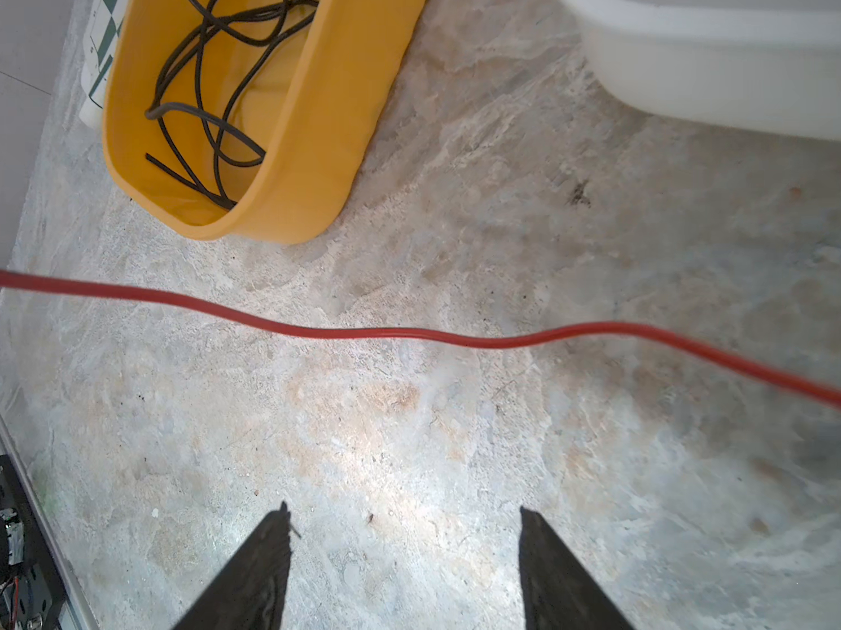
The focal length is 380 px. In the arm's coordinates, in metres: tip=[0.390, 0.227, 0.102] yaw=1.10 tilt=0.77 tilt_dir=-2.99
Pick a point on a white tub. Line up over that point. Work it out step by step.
White tub: at (788, 43)
Where the gripper would land: (491, 464)
Offset right in the picture ≈ 0.086 m
Offset up in the picture ≈ 0.100 m
Picture right, in the arm's axes = (cos(yaw), sin(yaw)) = (cos(1.10), sin(1.10)) = (0.454, 0.891)
Picture up, in the arm's axes = (-sin(yaw), cos(yaw)) = (-0.891, 0.454)
Move = offset right × picture right + offset up × picture up = 0.086 × (0.454, 0.891) + 0.100 × (-0.891, 0.454) = (-0.050, 0.122) m
Goal = tip + move = (0.390, 0.227) + (-0.050, 0.122) = (0.340, 0.349) m
Length of the move = √((-0.050)² + 0.122²) = 0.132 m
Lined up before moving (within 0.02 m)? 0.132 ≥ 0.02, so no
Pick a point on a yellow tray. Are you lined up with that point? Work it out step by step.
Yellow tray: at (310, 106)
Where the gripper would land: (491, 464)
Offset right in the picture ≈ -0.051 m
Offset up in the picture ≈ 0.138 m
Picture right, in the arm's axes = (cos(yaw), sin(yaw)) = (cos(1.10), sin(1.10)) = (0.454, 0.891)
Picture up, in the arm's axes = (-sin(yaw), cos(yaw)) = (-0.891, 0.454)
Move = offset right × picture right + offset up × picture up = -0.051 × (0.454, 0.891) + 0.138 × (-0.891, 0.454) = (-0.146, 0.017) m
Goal = tip + move = (0.390, 0.227) + (-0.146, 0.017) = (0.244, 0.244) m
Length of the move = √((-0.146)² + 0.017²) = 0.147 m
Lined up (within 0.02 m)? 0.147 ≥ 0.02, so no
